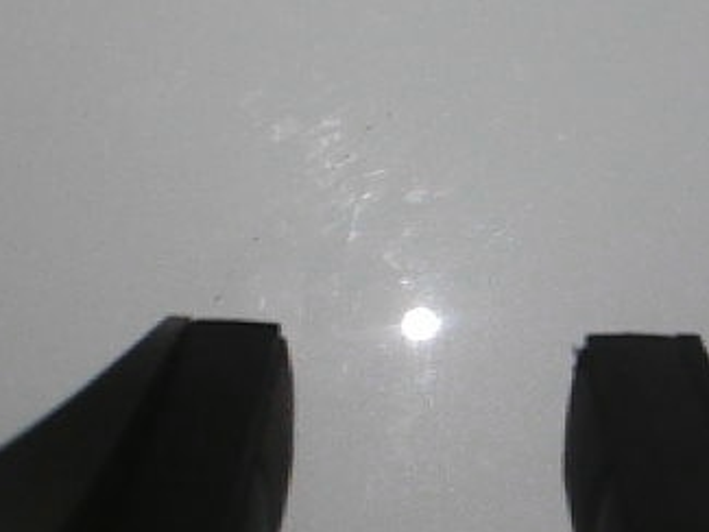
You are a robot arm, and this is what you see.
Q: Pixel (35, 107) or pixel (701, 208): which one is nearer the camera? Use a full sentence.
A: Of pixel (35, 107) and pixel (701, 208), the camera is closer to pixel (701, 208).
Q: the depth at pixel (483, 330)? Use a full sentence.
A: Along the camera's viewing axis, pixel (483, 330) is 39.2 centimeters out.
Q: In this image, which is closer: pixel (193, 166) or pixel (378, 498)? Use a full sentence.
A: Between pixel (193, 166) and pixel (378, 498), the one closer to the camera is pixel (378, 498).
